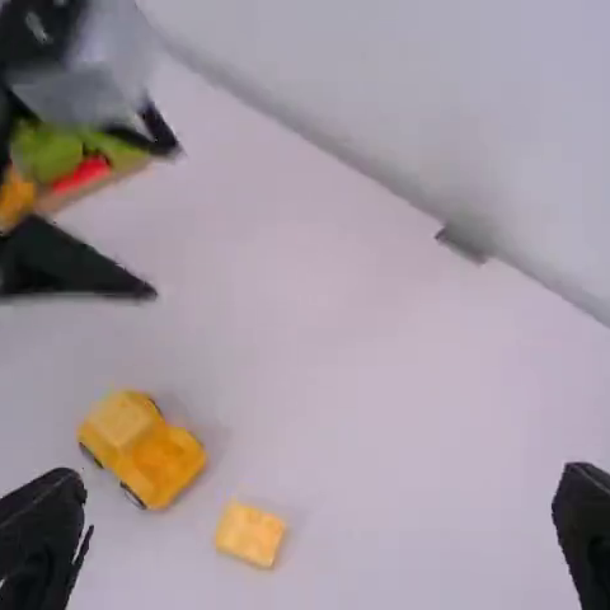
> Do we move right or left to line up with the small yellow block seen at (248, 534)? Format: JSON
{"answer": "left"}
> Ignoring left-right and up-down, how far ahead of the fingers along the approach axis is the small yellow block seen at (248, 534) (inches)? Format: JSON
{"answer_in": 6.8}
